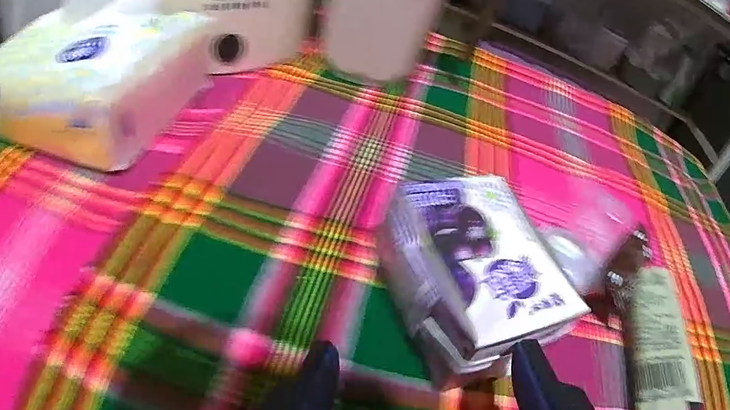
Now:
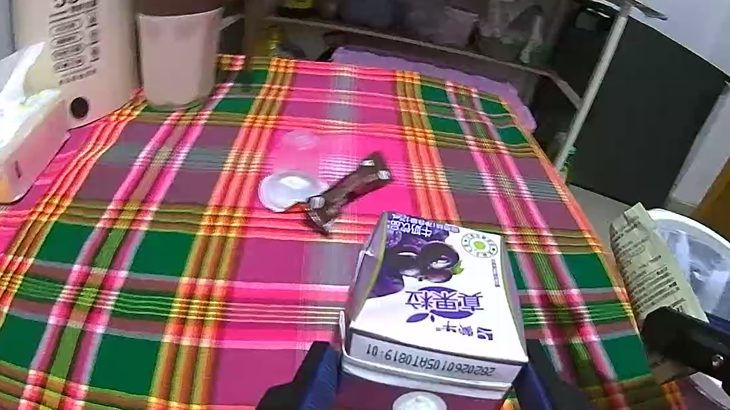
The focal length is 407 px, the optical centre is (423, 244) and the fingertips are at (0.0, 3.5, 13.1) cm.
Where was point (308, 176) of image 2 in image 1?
[574, 238]
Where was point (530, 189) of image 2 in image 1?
out of view
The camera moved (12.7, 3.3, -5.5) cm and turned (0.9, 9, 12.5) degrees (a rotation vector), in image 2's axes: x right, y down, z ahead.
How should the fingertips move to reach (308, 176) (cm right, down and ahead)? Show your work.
Same point in image 1: (574, 238)
Lens distortion: small
Without the rotation = (574, 238) rotated by (-0.9, -9, -12.5) degrees = (501, 220)
Disparity in x = 501 - 308 = 193 px
Pixels from centre = 501 - 423 = 78 px
Depth = (focal length × move right - pixels from centre × move ahead) / disparity = (407 × 12.7 - 78 × (-5.5)) / 193 = (5168.9 - (-429)) / 193 = 5597.9 / 193 = 29.0 cm
Right of the camera ≈ -8.5 cm
Down from the camera ≈ -5.0 cm
Offset = (right, down, depth) - fingertips = (-8.5, -5.0, 29.0) - (0.0, 3.5, 13.1) = (-8.5, -8.5, 15.9) cm
Between the fingers? no
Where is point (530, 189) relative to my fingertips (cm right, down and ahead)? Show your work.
Same point in image 1: out of view, so can't triangulate
Depth ≈ 34.3 cm
Right of the camera ≈ 9.3 cm
Down from the camera ≈ -4.8 cm
Offset = (right, down, depth) - fingertips = (9.3, -4.8, 34.3) - (0.0, 3.5, 13.1) = (9.3, -8.3, 21.2) cm
Between the fingers? no
